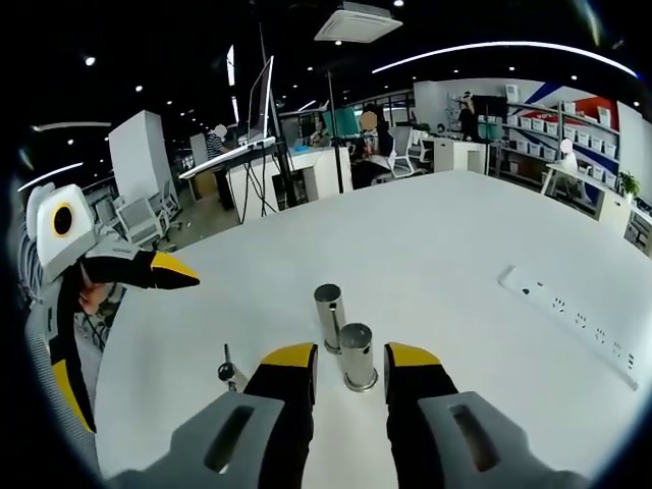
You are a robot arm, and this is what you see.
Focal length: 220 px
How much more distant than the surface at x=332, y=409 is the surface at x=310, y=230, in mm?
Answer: My estimate is 263 millimeters.
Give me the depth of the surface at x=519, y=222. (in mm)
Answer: 337 millimeters or so.
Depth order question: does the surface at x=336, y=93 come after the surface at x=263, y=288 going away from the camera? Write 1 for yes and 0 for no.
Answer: 1
